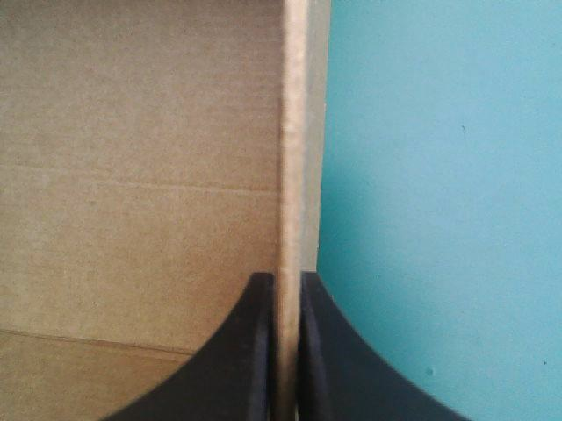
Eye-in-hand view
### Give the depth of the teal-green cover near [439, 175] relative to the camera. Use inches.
12

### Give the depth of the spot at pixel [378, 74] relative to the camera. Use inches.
14

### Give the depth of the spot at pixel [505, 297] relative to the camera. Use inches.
11

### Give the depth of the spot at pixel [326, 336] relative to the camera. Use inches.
3

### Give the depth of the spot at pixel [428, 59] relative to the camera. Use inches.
13

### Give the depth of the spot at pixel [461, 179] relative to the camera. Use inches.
12

